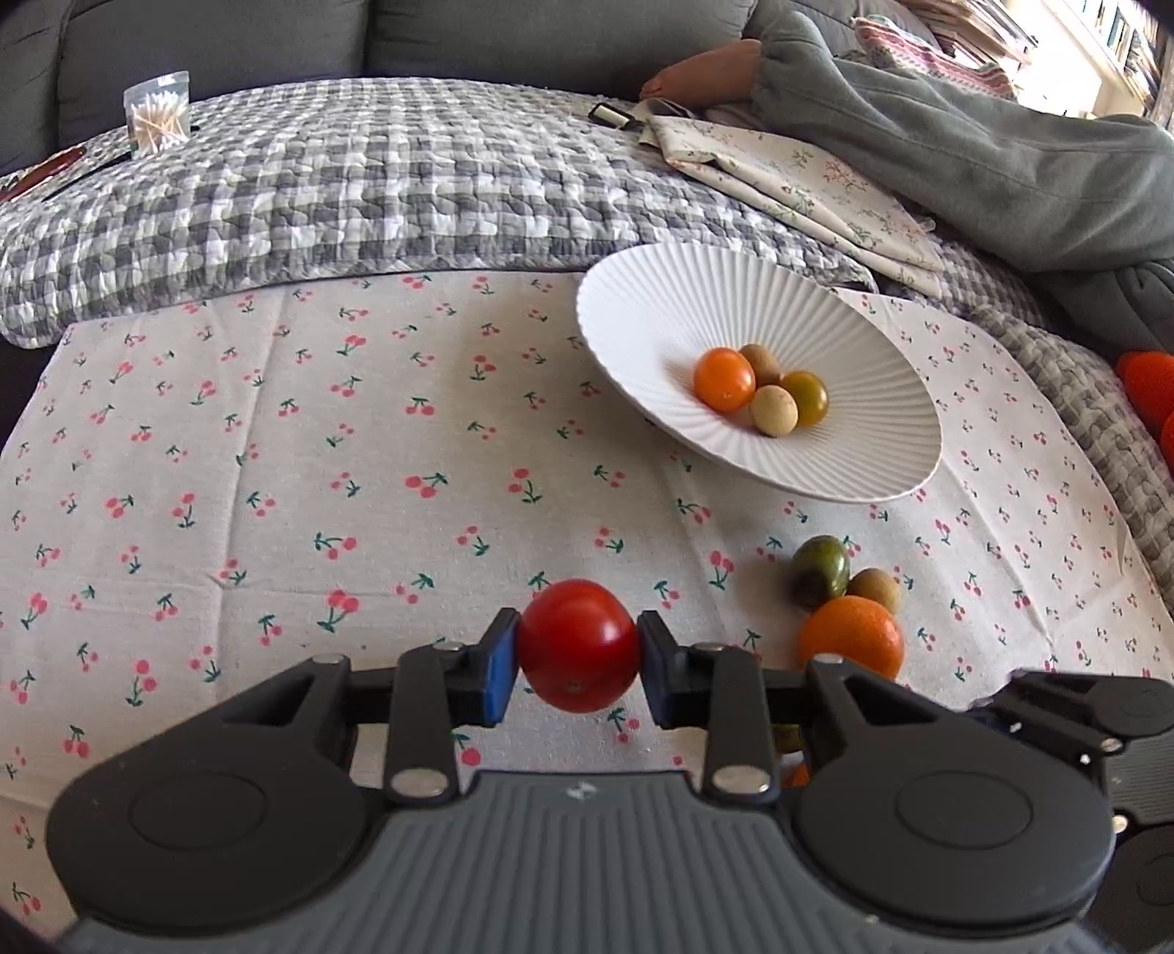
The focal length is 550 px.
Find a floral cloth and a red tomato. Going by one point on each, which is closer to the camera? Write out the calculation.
Floral cloth: pixel (784, 187), depth ≈ 39.5 cm
Red tomato: pixel (577, 634), depth ≈ 12.9 cm
Comparison: 12.9 < 39.5
Answer: red tomato
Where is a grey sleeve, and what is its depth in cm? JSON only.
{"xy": [870, 120], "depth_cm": 44.0}
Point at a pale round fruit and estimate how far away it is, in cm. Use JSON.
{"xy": [772, 409], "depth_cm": 26.5}
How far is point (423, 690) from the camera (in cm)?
8.4
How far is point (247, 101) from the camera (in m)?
0.464
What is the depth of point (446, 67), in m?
0.588
